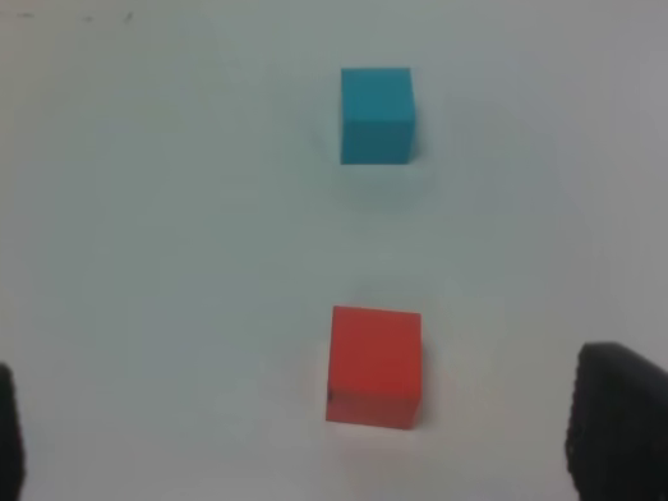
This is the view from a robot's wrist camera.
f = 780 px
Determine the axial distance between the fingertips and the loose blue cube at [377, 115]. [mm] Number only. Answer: 307
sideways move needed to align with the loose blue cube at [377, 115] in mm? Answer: 70 to the right
